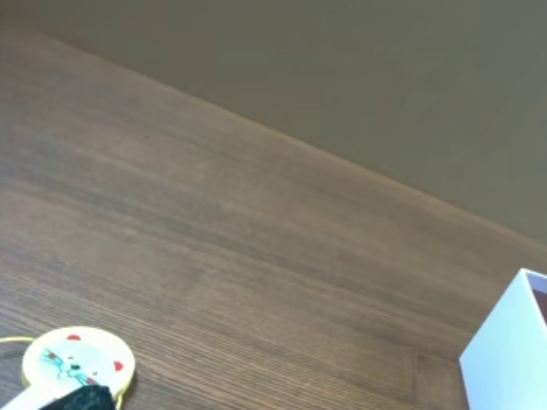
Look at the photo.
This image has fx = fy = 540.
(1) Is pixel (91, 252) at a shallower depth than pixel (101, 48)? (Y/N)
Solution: Y
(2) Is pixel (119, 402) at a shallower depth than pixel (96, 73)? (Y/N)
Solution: Y
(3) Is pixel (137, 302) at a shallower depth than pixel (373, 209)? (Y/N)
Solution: Y
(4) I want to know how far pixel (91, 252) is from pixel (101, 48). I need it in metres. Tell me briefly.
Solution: Close to 0.337 m.
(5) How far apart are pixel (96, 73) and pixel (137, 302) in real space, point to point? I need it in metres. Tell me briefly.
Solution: Approximately 0.337 m.
